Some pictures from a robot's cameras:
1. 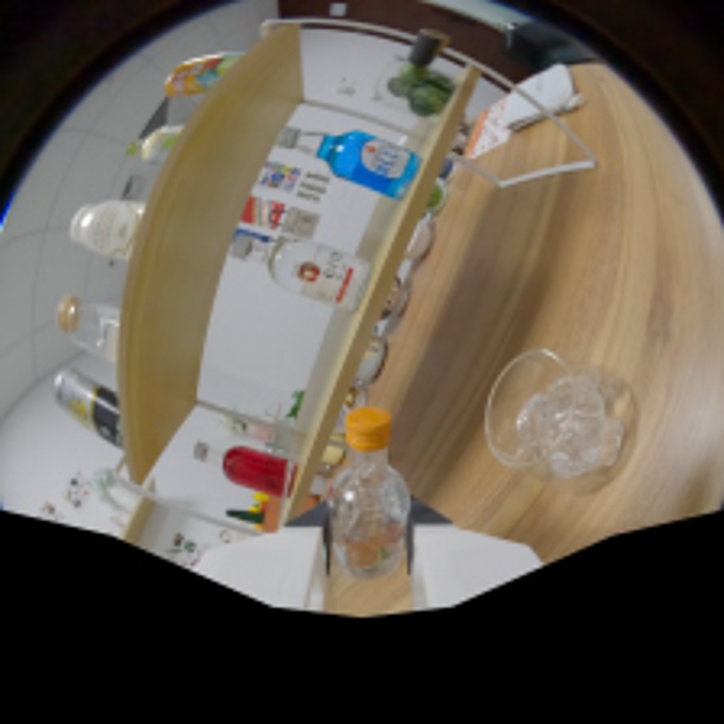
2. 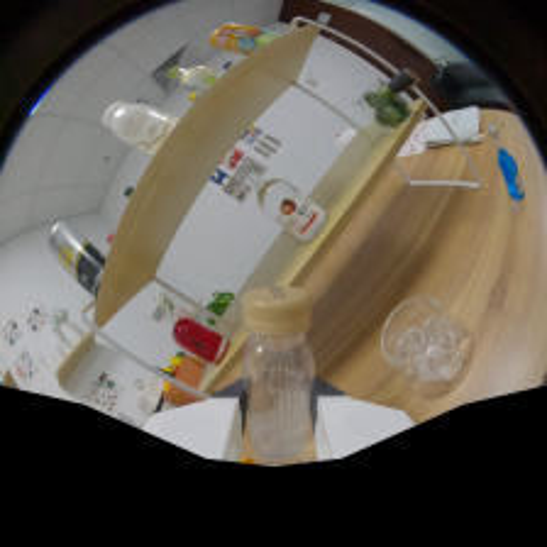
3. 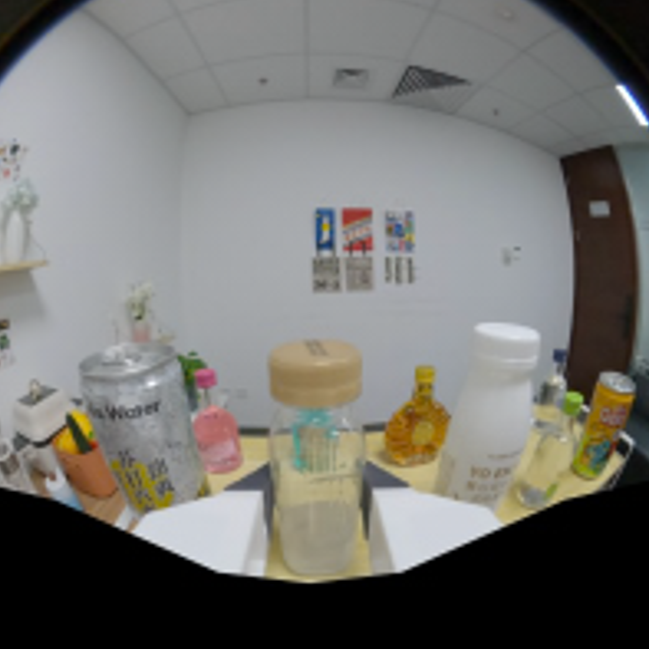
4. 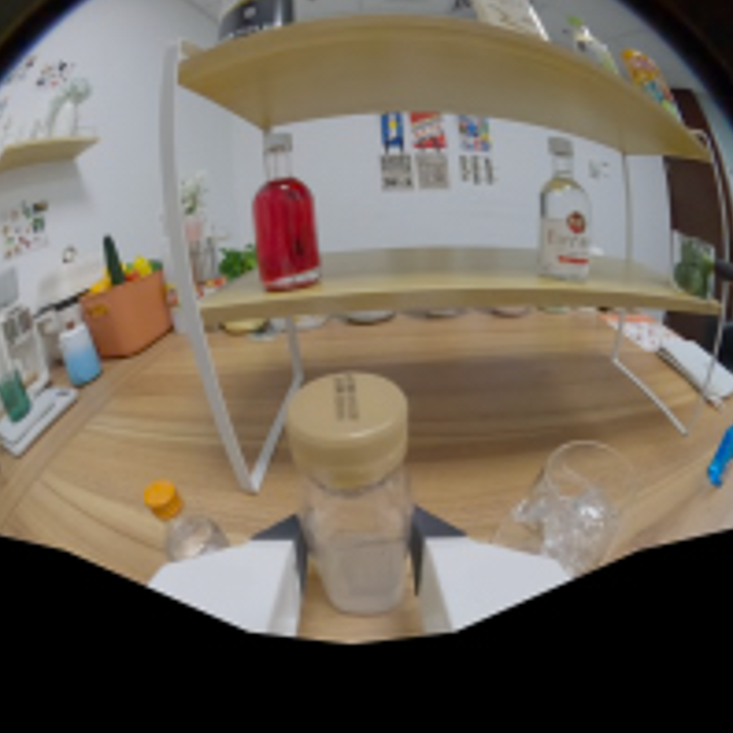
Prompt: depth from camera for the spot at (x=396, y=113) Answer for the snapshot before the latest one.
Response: Approx. 171 cm.

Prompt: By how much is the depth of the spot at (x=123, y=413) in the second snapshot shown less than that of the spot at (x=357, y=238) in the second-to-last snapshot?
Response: 129 cm.

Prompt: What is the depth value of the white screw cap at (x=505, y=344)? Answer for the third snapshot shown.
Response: Approx. 12 cm.

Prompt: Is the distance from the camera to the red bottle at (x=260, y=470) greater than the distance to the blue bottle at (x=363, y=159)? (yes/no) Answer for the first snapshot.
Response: Yes.

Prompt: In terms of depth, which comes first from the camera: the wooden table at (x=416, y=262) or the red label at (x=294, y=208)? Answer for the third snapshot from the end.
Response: The red label.

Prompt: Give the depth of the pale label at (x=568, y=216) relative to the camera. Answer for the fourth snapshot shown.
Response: Approx. 15 cm.

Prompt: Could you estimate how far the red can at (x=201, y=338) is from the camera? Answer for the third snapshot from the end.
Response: Approx. 23 cm.

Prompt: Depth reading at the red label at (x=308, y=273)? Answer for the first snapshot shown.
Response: Approx. 17 cm.

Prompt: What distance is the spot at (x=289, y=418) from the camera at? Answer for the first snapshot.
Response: Approx. 161 cm.

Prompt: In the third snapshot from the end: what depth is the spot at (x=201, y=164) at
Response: Approx. 25 cm.

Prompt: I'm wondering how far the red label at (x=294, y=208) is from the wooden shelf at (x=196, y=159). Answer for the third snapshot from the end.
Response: Approx. 14 cm.

